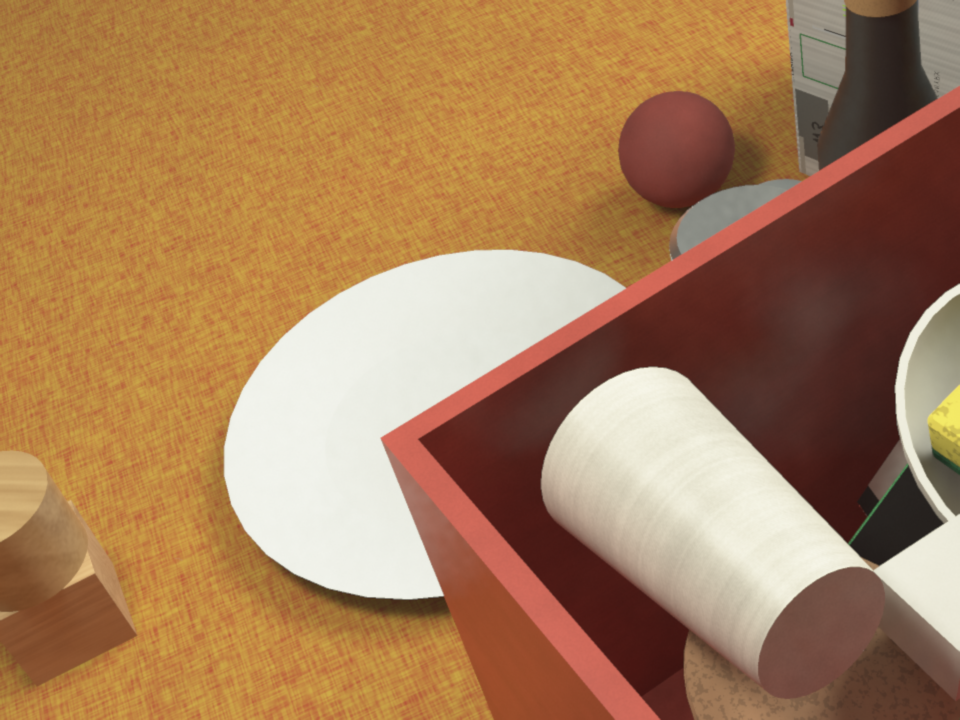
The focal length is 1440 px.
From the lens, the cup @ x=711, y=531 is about 43 centimetres away.
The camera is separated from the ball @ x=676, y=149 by 82 centimetres.
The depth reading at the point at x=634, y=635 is 61 centimetres.
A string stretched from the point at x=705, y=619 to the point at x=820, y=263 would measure 17 centimetres.
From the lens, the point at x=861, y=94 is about 62 centimetres away.
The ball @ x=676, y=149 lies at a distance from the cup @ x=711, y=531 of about 43 centimetres.
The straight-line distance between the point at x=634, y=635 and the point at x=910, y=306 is 18 centimetres.
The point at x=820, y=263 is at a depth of 54 centimetres.
